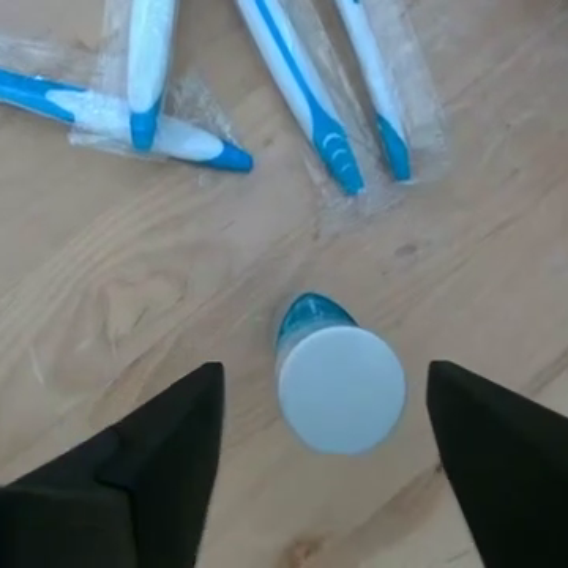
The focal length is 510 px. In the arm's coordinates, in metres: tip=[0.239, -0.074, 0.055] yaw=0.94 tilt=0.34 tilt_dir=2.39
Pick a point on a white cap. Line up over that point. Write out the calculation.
White cap: at (340, 369)
Where the gripper would land: (322, 377)
Error right in the picture ≈ 0.003 m
Error up in the picture ≈ 0.003 m
Picture right, in the arm's axes = (cos(yaw), sin(yaw)) = (cos(0.94), sin(0.94)) = (0.590, 0.808)
Picture up, in the arm's axes = (-sin(yaw), cos(yaw)) = (-0.808, 0.590)
Move = error right × picture right + error up × picture up = 0.003 × (0.590, 0.808) + 0.003 × (-0.808, 0.590) = (-0.001, 0.004) m
Goal = tip + move = (0.239, -0.074) + (-0.001, 0.004) = (0.238, -0.070) m
Length of the move = √((-0.001)² + 0.004²) = 0.004 m
Lined up already (within 0.02 m)? 0.004 < 0.02, so yes
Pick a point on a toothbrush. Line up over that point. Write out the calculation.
Toothbrush: at (291, 65)
Where the gripper would land: (322, 377)
Error right in the picture ≈ -0.002 m
Error up in the picture ≈ 0.095 m
Picture right, in the arm's axes = (cos(yaw), sin(yaw)) = (cos(0.94), sin(0.94)) = (0.590, 0.808)
Picture up, in the arm's axes = (-sin(yaw), cos(yaw)) = (-0.808, 0.590)
Move = error right × picture right + error up × picture up = -0.002 × (0.590, 0.808) + 0.095 × (-0.808, 0.590) = (-0.078, 0.054) m
Goal = tip + move = (0.239, -0.074) + (-0.078, 0.054) = (0.161, -0.020) m
Length of the move = √((-0.078)² + 0.054²) = 0.095 m
Lined up already (within 0.02 m)? 0.095 ≥ 0.02, so no
